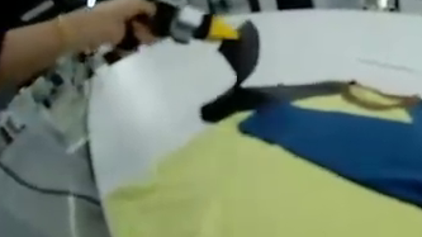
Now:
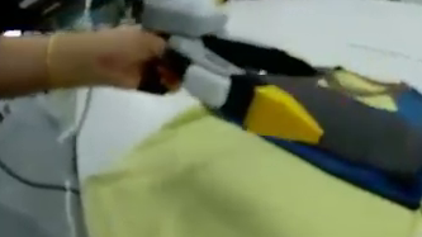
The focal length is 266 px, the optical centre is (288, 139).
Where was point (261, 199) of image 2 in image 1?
[290, 210]
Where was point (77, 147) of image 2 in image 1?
[94, 163]
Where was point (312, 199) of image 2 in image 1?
[339, 208]
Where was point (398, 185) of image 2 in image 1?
[417, 190]
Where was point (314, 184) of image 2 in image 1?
[340, 194]
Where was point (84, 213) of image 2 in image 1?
[105, 228]
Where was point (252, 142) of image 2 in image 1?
[275, 155]
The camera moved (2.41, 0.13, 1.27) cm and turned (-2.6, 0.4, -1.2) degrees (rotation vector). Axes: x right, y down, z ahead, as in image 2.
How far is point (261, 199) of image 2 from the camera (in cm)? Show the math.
Same point in image 1: (290, 210)
Lens distortion: small
Without the rotation = (290, 210) rotated by (2.6, -0.4, 1.2) degrees = (287, 197)
Parallax in x = 287 - 261 = 26 px
Pixels from centre = 287 - 288 = -1 px
Depth = (focal length * move right - pixels from centre * move ahead) / parallax = (266 * 2.41 - (-1) * 1.27) / 26 = (641.06 - (-1.27)) / 26 = 642.33 / 26 = 24.7 cm
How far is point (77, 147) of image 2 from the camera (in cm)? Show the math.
Same point in image 1: (94, 163)
Lens distortion: too large to triangulate
Depth ~ 39.7 cm
